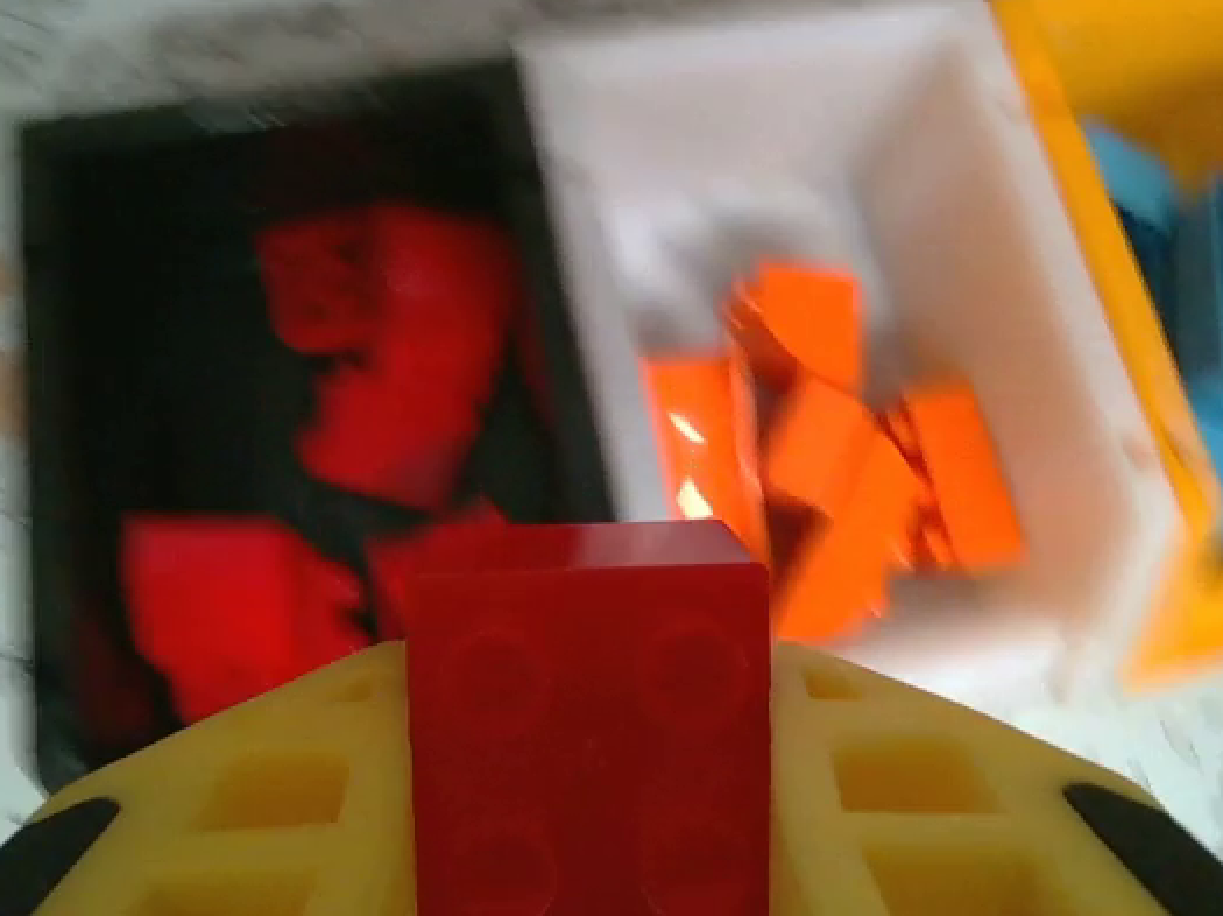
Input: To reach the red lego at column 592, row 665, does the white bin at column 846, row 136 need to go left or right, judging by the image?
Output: left
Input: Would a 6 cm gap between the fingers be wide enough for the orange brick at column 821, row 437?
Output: yes
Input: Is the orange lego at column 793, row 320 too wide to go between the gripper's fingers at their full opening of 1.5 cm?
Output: yes
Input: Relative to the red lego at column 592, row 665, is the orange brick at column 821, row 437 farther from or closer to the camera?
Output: farther
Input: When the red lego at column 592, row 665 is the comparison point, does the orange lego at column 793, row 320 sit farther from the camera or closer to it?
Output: farther
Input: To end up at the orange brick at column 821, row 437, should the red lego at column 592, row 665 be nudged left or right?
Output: right
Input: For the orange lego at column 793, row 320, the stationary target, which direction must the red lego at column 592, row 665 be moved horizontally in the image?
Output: right
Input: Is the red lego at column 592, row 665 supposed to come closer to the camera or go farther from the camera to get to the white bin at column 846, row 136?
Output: farther
